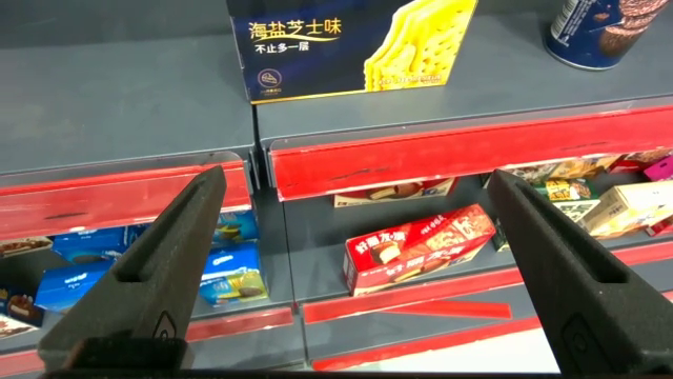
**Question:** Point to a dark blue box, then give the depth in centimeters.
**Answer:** column 352, row 44, 21.1 centimeters

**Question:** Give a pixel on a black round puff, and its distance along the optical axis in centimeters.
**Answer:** I can't see the black round puff here.

